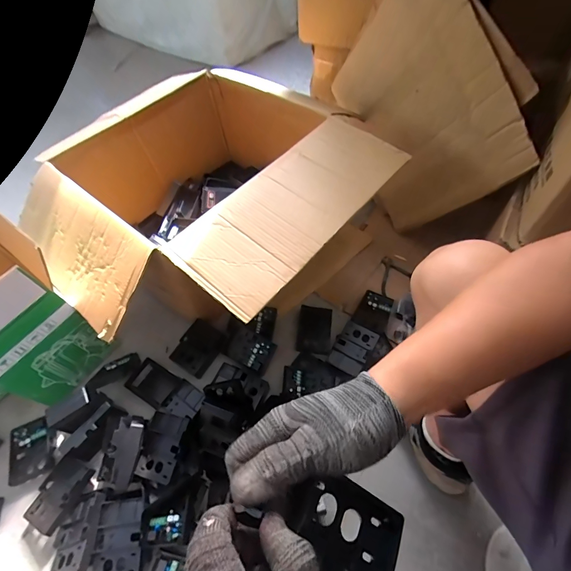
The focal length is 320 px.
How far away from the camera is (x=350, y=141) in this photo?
0.733m

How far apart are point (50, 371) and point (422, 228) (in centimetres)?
101.6

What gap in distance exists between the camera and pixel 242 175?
3.490 ft

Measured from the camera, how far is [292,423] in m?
0.239

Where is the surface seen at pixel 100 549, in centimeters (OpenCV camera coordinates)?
(-34.1, 48.7, 59.3)

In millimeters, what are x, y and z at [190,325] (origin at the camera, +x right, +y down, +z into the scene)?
(-260, 108, 876)

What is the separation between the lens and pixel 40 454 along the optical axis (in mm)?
719

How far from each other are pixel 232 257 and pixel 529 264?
0.436m

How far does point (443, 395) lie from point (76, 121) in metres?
2.524

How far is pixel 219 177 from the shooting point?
104.6 centimetres

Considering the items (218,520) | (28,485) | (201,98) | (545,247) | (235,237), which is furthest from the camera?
(201,98)

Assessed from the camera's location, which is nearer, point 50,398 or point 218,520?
point 218,520

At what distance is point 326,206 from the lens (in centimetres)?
64.0

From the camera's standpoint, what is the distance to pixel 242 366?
2.554 feet

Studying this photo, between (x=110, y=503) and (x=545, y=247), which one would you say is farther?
(x=110, y=503)

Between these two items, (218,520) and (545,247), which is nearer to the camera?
(218,520)

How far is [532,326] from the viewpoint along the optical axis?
278 mm

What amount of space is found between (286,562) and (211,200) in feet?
3.105

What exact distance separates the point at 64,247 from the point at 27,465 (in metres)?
0.488

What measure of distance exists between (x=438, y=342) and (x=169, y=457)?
1.973ft

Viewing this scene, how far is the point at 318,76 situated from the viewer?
41.96 inches

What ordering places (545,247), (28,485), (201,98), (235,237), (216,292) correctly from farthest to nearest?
(201,98) > (28,485) > (235,237) > (216,292) > (545,247)

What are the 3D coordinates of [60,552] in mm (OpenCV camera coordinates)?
(-414, 492, 593)
